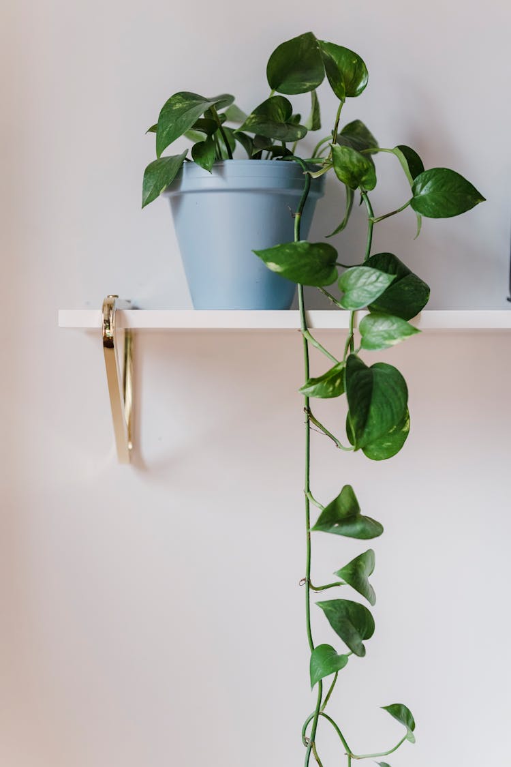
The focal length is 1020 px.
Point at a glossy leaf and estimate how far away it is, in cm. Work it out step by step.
Pixel: (374, 399)
Endpoints: (374, 442), (375, 363)
Size in the image = sqrt((375 - 374)**2 + (442 - 363)**2) = 79 px
True size ~ 6.9 cm
Distance from the camera = focal length * true size / size in the image = 1020 * 6.9 / 79 = 89.1 cm
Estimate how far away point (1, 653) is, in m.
1.17
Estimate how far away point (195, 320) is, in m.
0.98
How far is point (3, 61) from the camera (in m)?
1.13
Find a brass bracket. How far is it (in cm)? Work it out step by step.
Pixel: (118, 380)
Endpoints: (110, 295), (127, 462)
Size in the image = sqrt((127 - 110)**2 + (462 - 295)**2) = 168 px
True size ~ 18.2 cm
Distance from the camera = focal length * true size / size in the image = 1020 * 18.2 / 168 = 110.5 cm
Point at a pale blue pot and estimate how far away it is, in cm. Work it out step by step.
Pixel: (238, 230)
Endpoints: (222, 308), (251, 159)
Size in the image = sqrt((251 - 222)**2 + (308 - 159)**2) = 152 px
True size ~ 14.9 cm
Distance from the camera = focal length * true size / size in the image = 1020 * 14.9 / 152 = 100.0 cm
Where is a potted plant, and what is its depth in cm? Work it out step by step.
Pixel: (353, 295)
Endpoints: (310, 32), (369, 757)
Size in the image = sqrt((369 - 310)**2 + (757 - 32)**2) = 727 px
True size ~ 68.6 cm
Distance from the camera = focal length * true size / size in the image = 1020 * 68.6 / 727 = 96.2 cm
